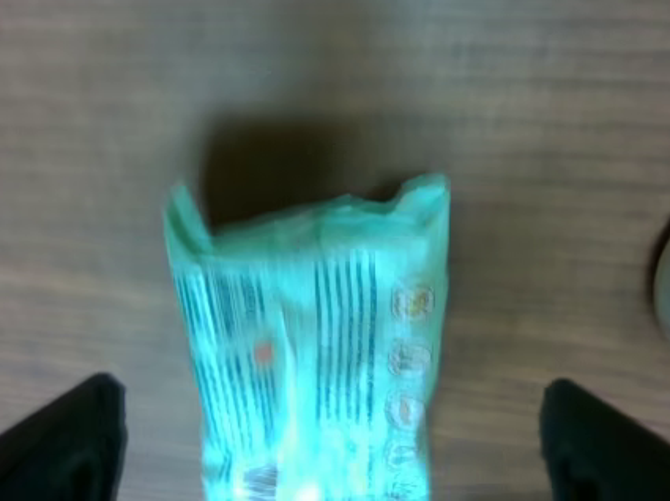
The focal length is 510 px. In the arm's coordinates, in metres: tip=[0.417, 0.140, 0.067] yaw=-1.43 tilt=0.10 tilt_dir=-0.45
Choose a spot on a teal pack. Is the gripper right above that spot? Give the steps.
Teal pack: at (312, 287)
Going straight down, the gripper lands at: (339, 331)
Offset right in the image ≈ -0.006 m
Offset up in the image ≈ 0.011 m
Image right, in the arm's axes = (cos(yaw), sin(yaw)) = (cos(-1.43), sin(-1.43)) = (0.140, -0.990)
Image up, in the arm's axes = (-sin(yaw), cos(yaw)) = (0.990, 0.140)
Move = offset right × image right + offset up × image up = -0.006 × (0.140, -0.990) + 0.011 × (0.990, 0.140) = (0.010, 0.007) m
New position = tip + move = (0.417, 0.140) + (0.010, 0.007) = (0.427, 0.147) m
Length of the move = √(0.010² + 0.007²) = 0.012 m
Lined up (within 0.02 m)? 0.012 < 0.02, so yes
